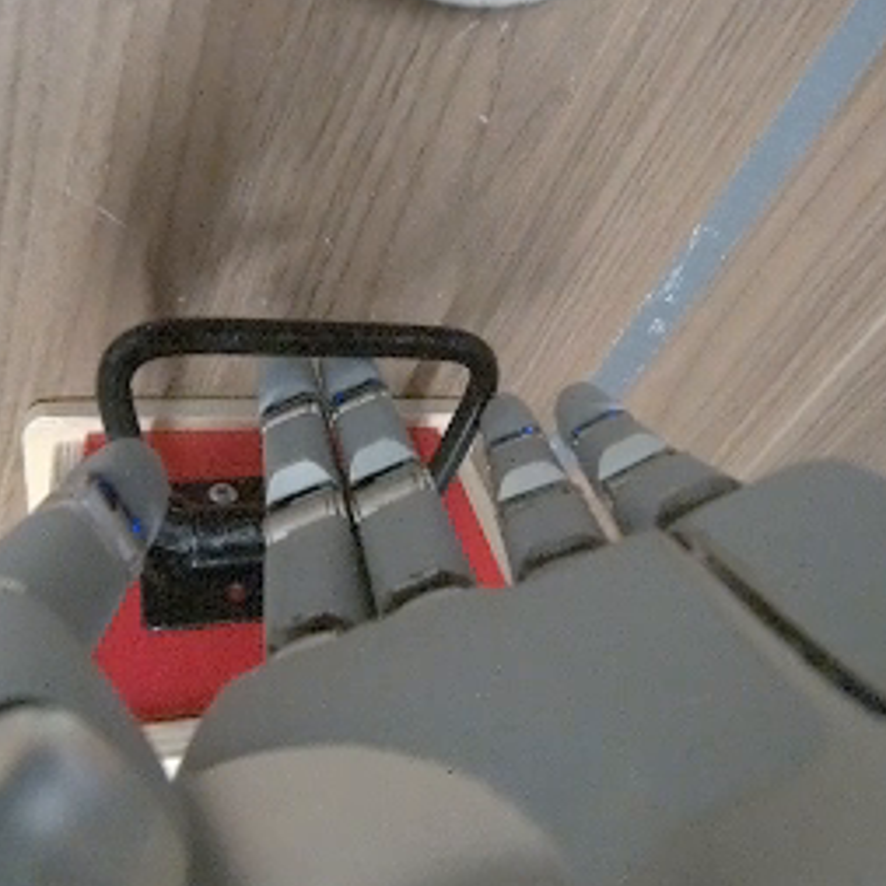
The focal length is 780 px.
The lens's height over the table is 0.190 metres.
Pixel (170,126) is 0.000 metres above the table.
